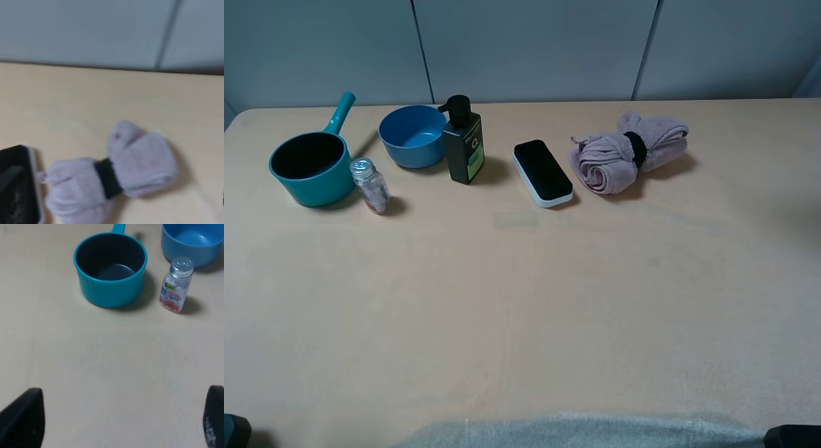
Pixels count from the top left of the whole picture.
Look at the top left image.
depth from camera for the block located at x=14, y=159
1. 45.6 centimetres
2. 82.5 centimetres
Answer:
1
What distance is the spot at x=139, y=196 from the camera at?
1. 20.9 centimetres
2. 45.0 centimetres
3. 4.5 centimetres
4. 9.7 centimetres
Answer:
2
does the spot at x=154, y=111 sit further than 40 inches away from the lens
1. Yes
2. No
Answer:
2
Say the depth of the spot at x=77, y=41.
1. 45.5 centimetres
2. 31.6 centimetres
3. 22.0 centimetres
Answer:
1
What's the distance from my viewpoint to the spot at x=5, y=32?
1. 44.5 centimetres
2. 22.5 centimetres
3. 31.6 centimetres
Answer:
1
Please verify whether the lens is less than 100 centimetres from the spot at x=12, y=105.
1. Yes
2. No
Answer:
1
